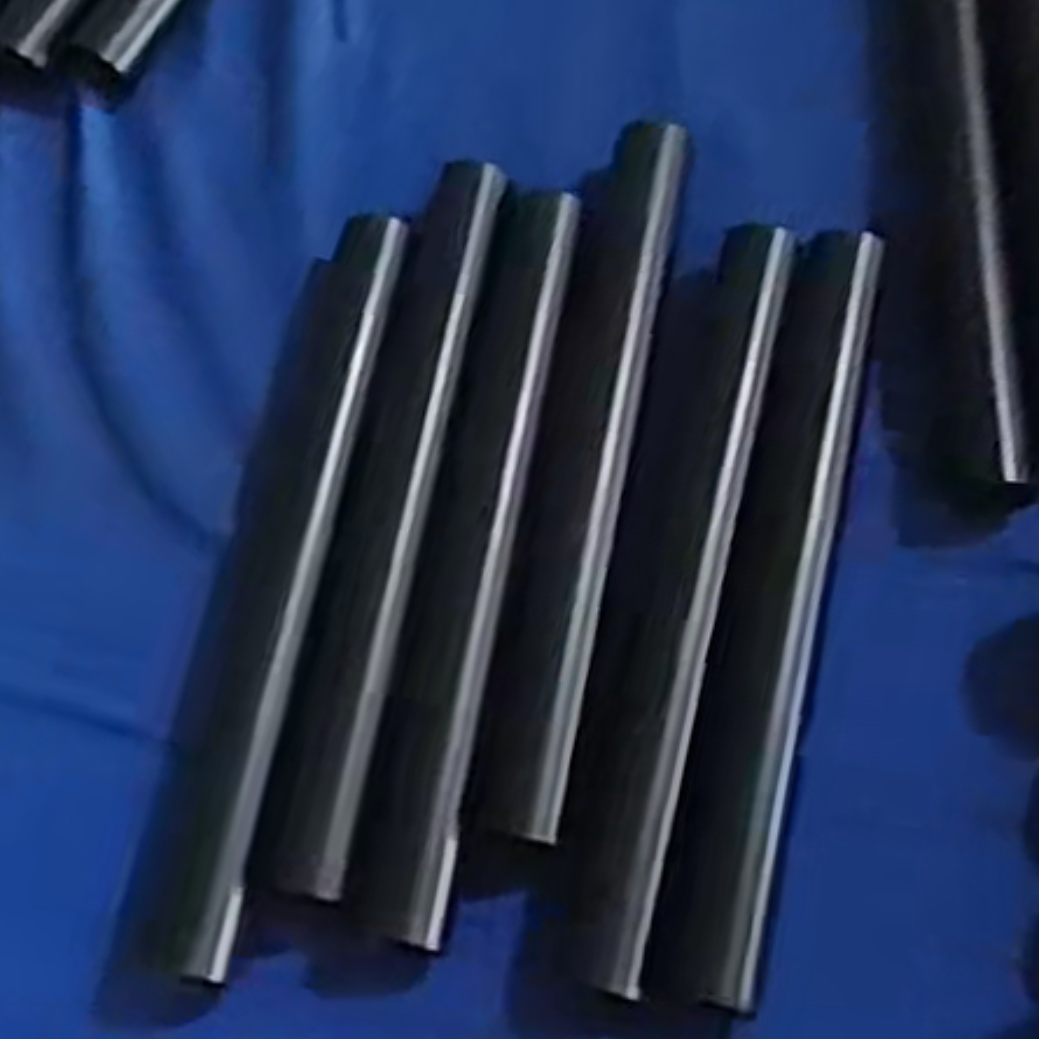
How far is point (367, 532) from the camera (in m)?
0.445
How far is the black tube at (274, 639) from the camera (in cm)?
44.8
